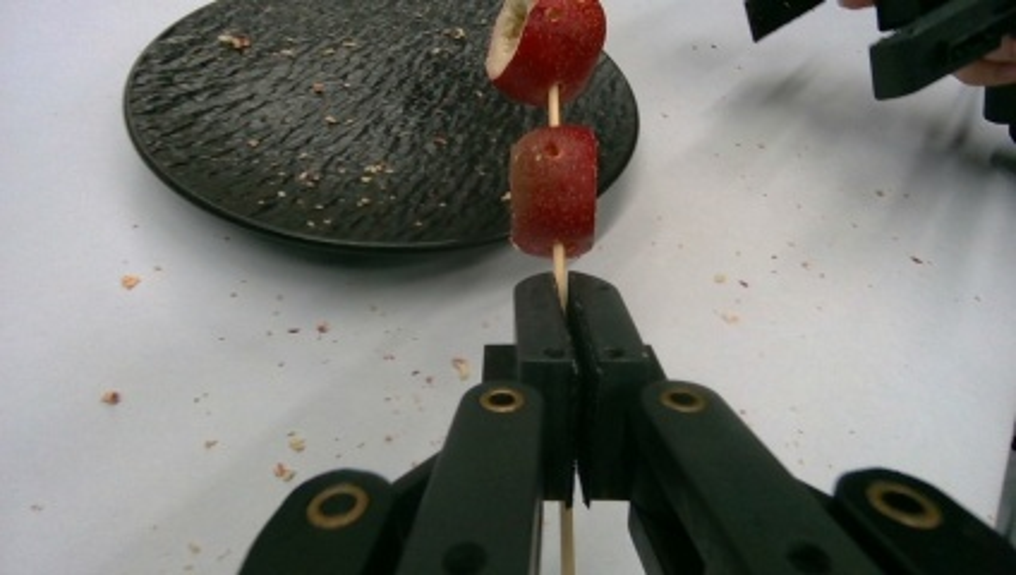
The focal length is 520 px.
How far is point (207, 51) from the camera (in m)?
0.224
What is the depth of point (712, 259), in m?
0.209
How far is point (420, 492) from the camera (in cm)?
6.6
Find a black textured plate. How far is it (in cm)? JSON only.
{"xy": [322, 120], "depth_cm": 21.6}
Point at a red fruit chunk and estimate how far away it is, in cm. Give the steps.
Pixel: (552, 173)
Edge pixels: (511, 191), (595, 191)
Size in the image = 595 - 511 = 84 px
True size ≈ 1.7 cm
Distance from the camera = focal length × true size / size in the image = 520 × 1.7 / 84 = 10.5 cm
